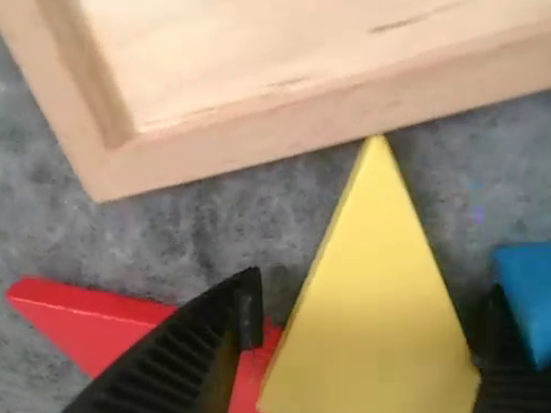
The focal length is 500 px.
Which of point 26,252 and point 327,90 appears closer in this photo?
point 327,90

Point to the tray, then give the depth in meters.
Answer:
(268, 129), 0.100 meters

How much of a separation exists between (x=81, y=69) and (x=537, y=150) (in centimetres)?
9.4

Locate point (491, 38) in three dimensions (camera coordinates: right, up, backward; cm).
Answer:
(3.9, 3.0, -8.9)

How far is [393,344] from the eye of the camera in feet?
0.366

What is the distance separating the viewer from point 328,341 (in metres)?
0.113

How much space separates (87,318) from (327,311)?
0.060 meters

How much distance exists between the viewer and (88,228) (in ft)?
0.422

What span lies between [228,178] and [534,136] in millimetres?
67

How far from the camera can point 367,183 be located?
0.326ft

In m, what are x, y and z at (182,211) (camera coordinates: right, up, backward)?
(-0.022, -0.001, -0.123)

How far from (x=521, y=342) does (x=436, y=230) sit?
0.100 feet

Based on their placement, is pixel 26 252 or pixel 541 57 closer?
pixel 541 57

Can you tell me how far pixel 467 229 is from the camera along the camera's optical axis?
114 millimetres

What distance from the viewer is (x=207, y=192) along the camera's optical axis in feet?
0.393

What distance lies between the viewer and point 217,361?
0.099 m

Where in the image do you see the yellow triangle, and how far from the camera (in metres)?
[378, 329], 0.111 metres

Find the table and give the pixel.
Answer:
(0, 219)

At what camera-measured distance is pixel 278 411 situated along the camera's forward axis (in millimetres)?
120

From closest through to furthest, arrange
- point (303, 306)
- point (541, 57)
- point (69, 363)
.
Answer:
point (541, 57) < point (303, 306) < point (69, 363)
